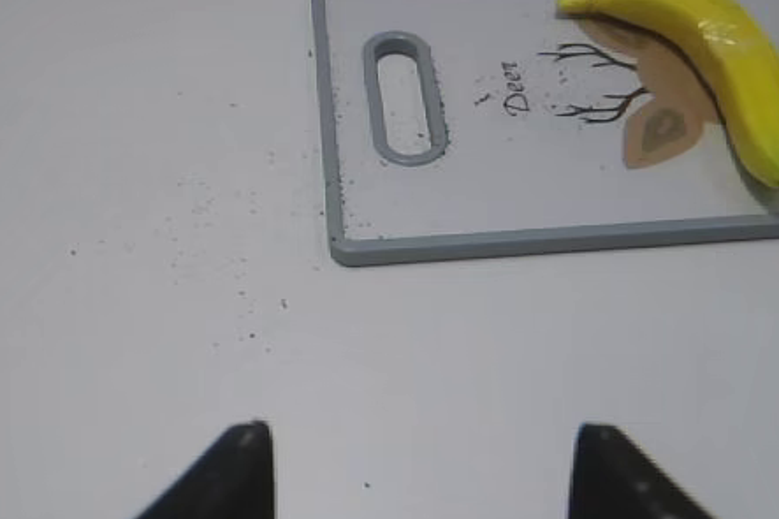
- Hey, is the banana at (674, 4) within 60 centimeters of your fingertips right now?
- yes
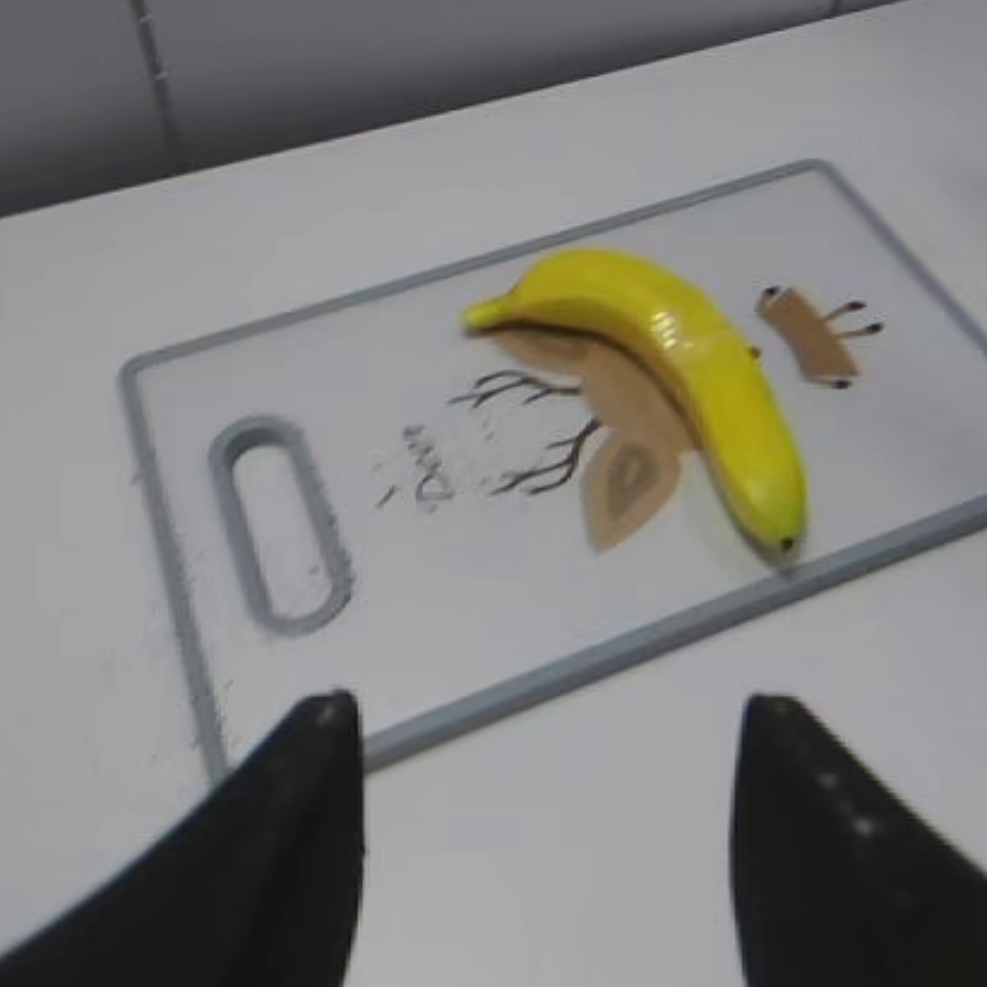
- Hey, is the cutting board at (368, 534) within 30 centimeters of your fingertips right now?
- no
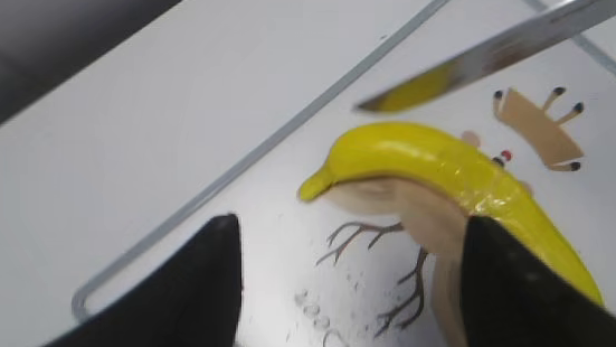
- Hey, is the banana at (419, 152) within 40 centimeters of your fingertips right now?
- yes
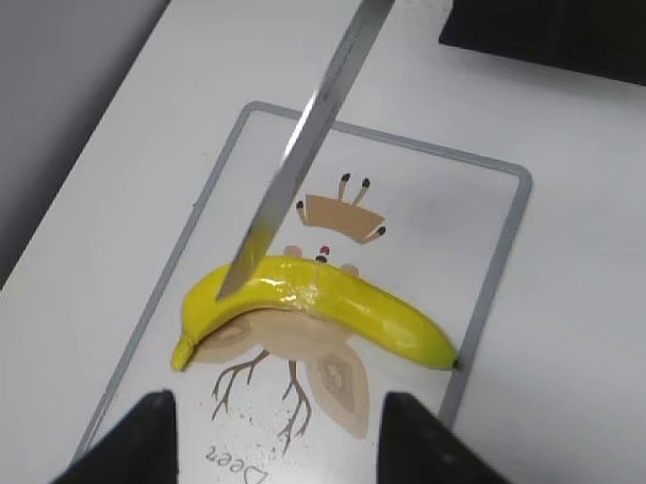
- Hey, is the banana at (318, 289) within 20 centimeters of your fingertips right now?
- no
